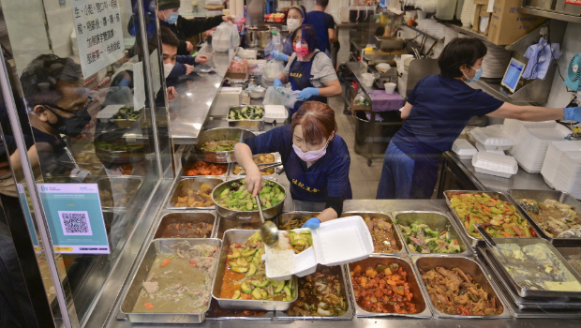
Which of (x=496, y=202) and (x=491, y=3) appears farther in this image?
(x=491, y=3)

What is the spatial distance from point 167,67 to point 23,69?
9.17ft

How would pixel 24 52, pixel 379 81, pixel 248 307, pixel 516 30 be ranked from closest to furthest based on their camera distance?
pixel 24 52 < pixel 248 307 < pixel 516 30 < pixel 379 81

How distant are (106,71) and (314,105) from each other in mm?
1073

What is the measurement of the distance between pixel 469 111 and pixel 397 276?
1.71 m

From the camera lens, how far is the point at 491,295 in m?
2.07

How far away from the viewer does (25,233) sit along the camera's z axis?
1.28 metres

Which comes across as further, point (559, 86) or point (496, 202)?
point (559, 86)

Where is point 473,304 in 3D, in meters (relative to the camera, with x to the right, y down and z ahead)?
(0.95, 0.72, 2.07)

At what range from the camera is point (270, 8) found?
8.53 meters

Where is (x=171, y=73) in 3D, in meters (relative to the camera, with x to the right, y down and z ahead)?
(-1.21, -0.92, 4.09)

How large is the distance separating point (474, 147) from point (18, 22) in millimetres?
3612

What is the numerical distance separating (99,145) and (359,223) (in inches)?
59.1

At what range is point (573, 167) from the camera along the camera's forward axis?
286 cm

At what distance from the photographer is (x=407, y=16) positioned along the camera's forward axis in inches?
274

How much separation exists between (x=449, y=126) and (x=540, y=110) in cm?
68

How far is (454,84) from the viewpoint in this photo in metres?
3.25

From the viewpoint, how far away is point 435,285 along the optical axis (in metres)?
2.19

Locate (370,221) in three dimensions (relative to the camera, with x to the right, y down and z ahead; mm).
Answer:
(527, 379, 2639)

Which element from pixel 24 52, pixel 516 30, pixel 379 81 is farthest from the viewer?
pixel 379 81

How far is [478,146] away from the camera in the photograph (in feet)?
12.3

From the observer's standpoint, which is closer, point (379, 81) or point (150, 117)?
point (150, 117)

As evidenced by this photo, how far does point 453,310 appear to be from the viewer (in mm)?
2049
